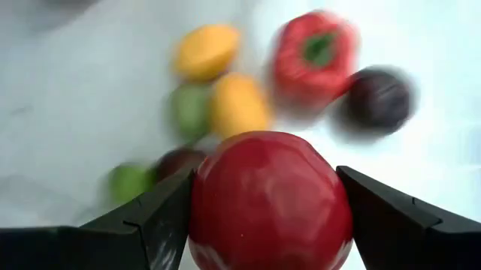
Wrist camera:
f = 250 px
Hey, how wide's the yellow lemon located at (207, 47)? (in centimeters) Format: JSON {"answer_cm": 5.6}
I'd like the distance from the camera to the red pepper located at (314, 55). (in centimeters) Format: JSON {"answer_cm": 19.3}
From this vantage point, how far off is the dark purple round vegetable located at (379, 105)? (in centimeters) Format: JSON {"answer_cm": 20.4}
